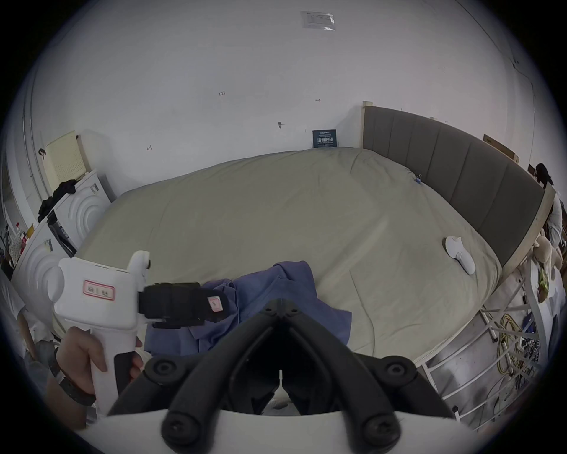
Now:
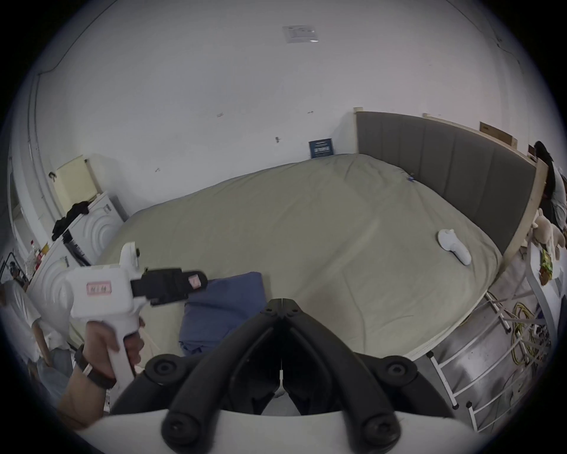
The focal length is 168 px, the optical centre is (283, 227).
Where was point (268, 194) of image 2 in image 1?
[267, 181]
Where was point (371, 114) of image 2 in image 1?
[381, 110]
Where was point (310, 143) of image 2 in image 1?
[314, 132]
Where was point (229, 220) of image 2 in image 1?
[225, 206]
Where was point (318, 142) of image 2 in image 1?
[322, 132]
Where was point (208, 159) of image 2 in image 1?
[204, 139]
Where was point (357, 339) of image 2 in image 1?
[368, 346]
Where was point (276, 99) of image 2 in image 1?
[283, 83]
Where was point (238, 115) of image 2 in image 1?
[241, 96]
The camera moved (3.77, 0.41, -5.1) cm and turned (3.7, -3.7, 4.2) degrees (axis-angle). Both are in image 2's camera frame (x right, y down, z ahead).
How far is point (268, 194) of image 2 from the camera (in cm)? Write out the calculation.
In image 1: (267, 181)
Lens distortion: small
Without the rotation = (267, 181) rotated by (-3.7, 3.7, -4.2) degrees = (275, 194)
Shift in x = 275 - 268 = 7 px, too small to triangulate
Estimated depth ≈ 77.7 cm
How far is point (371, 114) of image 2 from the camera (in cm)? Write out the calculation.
In image 1: (381, 110)
Lens distortion: too large to triangulate
Estimated depth ≈ 76.8 cm
